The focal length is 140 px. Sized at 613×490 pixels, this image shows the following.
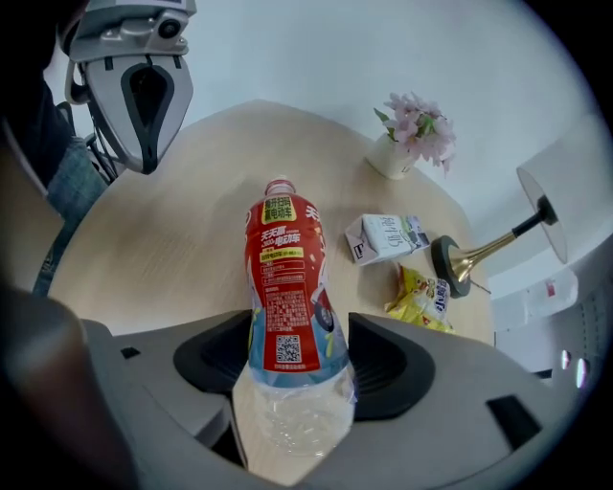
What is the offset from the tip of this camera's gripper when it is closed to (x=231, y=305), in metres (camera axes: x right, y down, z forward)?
(-0.067, 0.012, 0.028)

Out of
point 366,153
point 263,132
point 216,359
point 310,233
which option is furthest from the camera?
point 366,153

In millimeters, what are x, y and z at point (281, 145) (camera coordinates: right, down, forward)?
(-45, -207, 270)

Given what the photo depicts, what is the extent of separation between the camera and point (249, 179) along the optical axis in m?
0.21

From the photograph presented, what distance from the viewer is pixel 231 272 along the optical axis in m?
0.15

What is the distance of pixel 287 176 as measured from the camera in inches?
9.05

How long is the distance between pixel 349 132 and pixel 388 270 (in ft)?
1.42

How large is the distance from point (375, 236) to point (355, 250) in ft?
0.11

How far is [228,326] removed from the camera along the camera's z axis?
63mm

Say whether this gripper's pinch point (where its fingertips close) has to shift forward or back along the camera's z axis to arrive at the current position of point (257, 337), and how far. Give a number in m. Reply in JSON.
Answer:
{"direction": "back", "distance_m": 0.035}

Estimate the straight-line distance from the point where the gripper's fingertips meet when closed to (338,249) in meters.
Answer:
0.11

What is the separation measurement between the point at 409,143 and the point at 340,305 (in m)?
0.30

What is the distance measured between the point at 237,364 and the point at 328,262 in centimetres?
13.8

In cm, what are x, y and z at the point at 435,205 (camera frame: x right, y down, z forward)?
(35.9, -10.3, 30.1)

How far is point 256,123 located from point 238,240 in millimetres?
346

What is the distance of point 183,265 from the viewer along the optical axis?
0.14 m

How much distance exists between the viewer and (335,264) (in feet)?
0.58

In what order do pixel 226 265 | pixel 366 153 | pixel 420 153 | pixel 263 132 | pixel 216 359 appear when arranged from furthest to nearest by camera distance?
pixel 366 153 > pixel 263 132 > pixel 420 153 > pixel 226 265 > pixel 216 359

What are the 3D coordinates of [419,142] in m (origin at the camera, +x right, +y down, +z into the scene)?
(0.211, -0.184, 0.186)

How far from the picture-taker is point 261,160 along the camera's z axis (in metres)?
0.24

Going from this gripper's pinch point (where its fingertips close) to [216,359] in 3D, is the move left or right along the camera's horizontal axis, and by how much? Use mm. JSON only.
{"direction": "left", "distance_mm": 34}

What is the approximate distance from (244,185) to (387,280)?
252 millimetres

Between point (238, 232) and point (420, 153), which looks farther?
point (420, 153)

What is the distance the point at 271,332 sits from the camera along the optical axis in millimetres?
72

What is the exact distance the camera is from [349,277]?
0.17 meters

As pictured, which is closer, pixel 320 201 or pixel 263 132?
pixel 320 201

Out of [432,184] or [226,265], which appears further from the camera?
[432,184]
